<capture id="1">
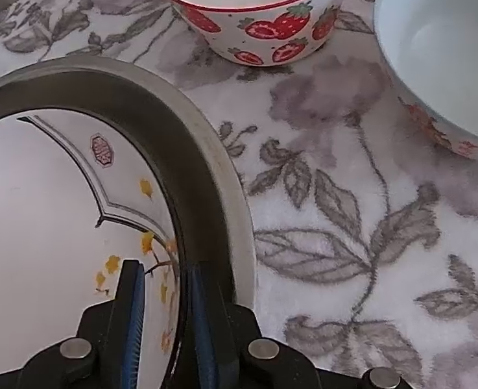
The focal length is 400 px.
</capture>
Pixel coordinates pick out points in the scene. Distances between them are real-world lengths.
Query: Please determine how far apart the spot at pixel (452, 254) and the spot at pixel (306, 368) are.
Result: 0.126 m
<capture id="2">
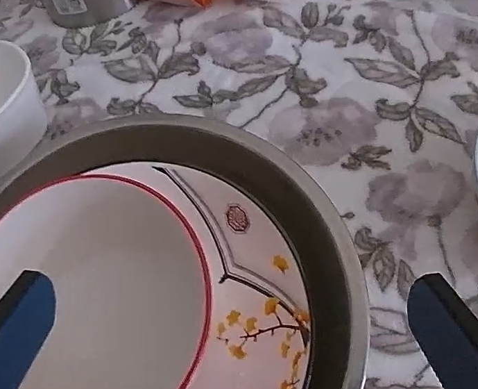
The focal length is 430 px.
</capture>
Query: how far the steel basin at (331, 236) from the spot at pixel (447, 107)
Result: 0.168 m
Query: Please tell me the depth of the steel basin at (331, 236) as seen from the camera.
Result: 0.189 m
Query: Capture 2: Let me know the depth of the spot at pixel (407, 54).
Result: 0.315 m
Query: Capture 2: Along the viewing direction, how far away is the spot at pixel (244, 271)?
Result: 0.209 m
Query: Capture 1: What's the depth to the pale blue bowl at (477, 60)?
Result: 0.184 m
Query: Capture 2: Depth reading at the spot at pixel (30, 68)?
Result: 0.284 m
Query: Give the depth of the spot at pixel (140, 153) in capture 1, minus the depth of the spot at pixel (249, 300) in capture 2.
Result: -0.052 m
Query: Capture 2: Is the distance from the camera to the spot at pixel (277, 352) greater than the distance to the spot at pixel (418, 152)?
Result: no
